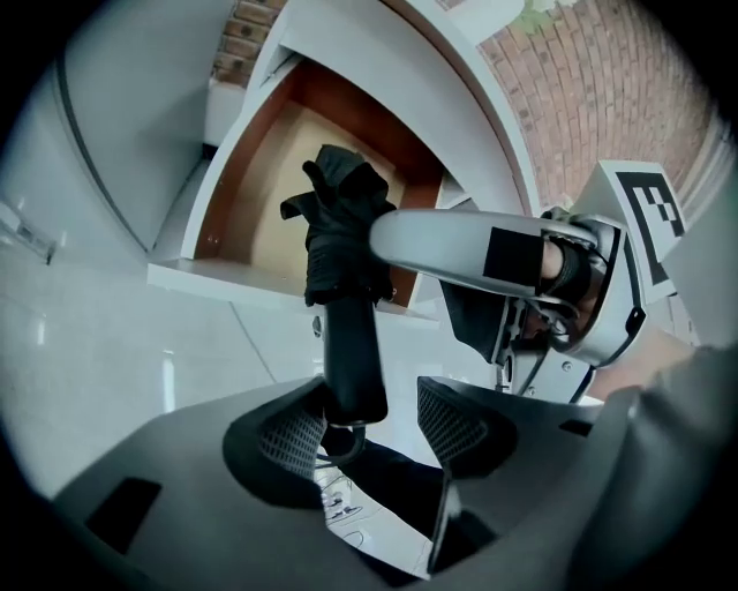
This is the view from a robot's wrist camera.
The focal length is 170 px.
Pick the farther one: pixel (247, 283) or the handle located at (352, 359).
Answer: Pixel (247, 283).
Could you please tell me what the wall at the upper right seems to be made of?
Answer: Brick
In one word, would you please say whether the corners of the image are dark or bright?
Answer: Dark
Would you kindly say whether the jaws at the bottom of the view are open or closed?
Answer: At least partly open
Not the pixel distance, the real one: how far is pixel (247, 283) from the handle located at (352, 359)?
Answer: Approximately 90 millimeters.
